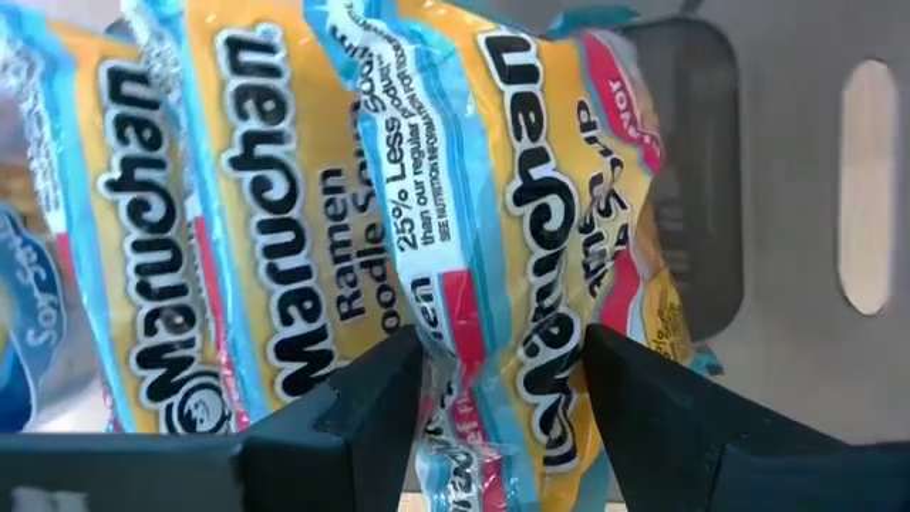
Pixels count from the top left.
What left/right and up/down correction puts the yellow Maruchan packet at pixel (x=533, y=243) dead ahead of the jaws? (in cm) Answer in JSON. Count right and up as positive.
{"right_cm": 0.4, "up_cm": 2.8}
